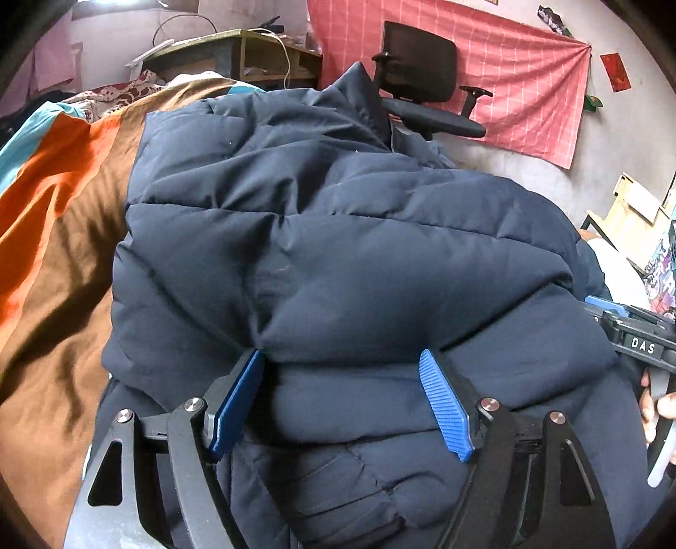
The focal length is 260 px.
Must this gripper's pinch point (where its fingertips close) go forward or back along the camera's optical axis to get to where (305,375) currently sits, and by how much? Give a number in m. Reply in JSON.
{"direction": "back", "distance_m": 0.021}

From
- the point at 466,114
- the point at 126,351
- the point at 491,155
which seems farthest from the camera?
the point at 491,155

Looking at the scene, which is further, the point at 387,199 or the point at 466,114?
the point at 466,114

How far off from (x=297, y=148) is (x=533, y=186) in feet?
6.863

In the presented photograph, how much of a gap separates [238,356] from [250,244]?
5.1 cm

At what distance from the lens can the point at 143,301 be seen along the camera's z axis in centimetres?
9.7

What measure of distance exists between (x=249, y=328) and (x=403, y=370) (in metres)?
0.072

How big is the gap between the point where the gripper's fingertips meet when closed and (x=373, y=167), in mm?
102

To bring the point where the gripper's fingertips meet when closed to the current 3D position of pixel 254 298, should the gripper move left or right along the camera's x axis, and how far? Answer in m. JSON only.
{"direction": "left", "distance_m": 0.037}

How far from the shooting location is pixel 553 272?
0.104 metres

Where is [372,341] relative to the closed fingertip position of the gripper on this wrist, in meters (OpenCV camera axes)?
(0.014, -0.011, -0.026)

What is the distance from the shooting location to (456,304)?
4.19 inches

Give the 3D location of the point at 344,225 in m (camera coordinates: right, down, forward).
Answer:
(0.002, -0.025, 0.111)

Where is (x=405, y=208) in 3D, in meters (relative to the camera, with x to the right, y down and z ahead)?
(0.031, -0.036, 0.117)

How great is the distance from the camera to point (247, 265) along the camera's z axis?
0.109 meters

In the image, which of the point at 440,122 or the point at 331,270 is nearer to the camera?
the point at 331,270

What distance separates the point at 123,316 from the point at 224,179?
87 millimetres

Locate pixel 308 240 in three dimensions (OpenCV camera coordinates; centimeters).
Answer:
(-1.3, -1.8, 10.8)

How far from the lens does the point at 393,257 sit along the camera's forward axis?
0.106m

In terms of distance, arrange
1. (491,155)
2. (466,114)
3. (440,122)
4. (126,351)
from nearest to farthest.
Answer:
1. (126,351)
2. (440,122)
3. (466,114)
4. (491,155)

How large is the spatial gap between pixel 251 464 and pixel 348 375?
6.1 cm

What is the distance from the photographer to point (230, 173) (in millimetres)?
116

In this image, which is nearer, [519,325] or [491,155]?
[519,325]

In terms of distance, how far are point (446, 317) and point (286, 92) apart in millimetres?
243

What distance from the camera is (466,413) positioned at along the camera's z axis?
0.066 m

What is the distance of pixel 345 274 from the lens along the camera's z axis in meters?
0.106

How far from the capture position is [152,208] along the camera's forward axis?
0.106 metres
